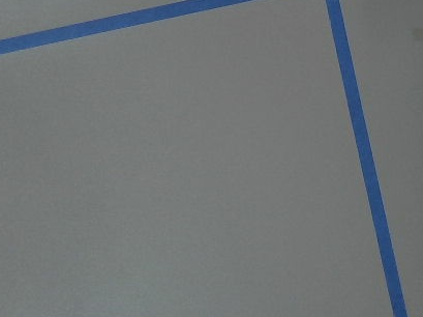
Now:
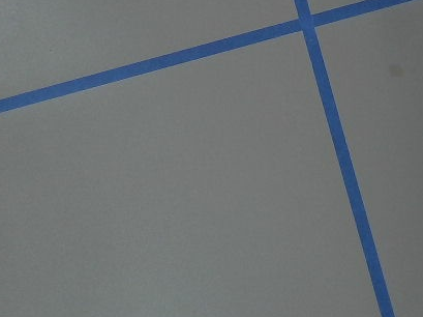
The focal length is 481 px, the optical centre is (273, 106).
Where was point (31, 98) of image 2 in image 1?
[22, 43]
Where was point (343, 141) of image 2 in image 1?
[359, 107]
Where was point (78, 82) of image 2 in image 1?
[74, 28]
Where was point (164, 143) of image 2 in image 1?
[167, 99]
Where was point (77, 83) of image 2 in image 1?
[73, 29]
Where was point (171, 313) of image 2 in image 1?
[166, 280]
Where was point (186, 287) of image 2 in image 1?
[184, 254]
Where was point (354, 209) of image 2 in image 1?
[366, 180]
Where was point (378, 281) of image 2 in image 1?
[387, 255]
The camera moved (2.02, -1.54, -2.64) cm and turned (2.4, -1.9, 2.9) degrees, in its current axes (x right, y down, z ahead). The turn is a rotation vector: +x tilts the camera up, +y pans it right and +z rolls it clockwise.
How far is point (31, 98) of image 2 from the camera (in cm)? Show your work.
In image 1: (22, 43)
Lens distortion: small
Without the rotation = (22, 43) rotated by (-2.4, 1.9, -2.9) degrees = (41, 76)
Disparity in y = 76 − 98 = -22 px
Pixels from centre = 76 − 106 = -30 px
Depth = (focal length × move down − pixels from centre × move ahead) / disparity = (481 × (-1.54) − (-30) × (-2.64)) / (-22) = (-740.74 − 79.2) / (-22) = -819.94 / (-22) = 37.3 cm
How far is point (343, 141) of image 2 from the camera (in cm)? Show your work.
In image 1: (359, 107)
Lens distortion: small
Without the rotation = (359, 107) rotated by (-2.4, 1.9, -2.9) degrees = (376, 122)
Disparity in x = 376 − 343 = 33 px
Pixels from centre = 376 − 273 = 103 px
Depth = (focal length × move right − pixels from centre × move ahead) / disparity = (481 × 2.02 − 103 × (-2.64)) / 33 = (971.62 − (-271.92)) / 33 = 1243.54 / 33 = 37.7 cm
